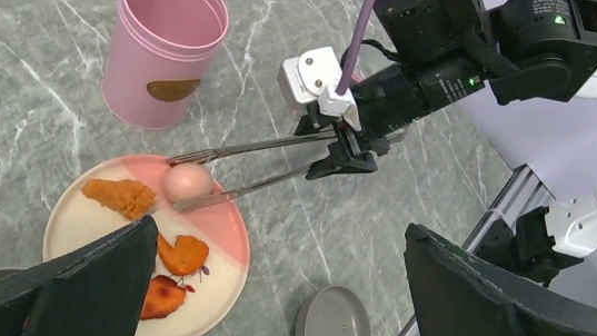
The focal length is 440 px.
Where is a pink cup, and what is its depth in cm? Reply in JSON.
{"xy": [172, 18], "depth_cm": 49.4}
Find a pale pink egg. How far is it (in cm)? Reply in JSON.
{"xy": [188, 181], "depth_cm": 48.0}
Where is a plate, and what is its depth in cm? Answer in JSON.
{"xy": [79, 220], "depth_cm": 43.6}
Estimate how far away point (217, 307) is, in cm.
46.5
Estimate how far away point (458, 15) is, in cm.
31.5
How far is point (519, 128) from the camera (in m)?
0.861
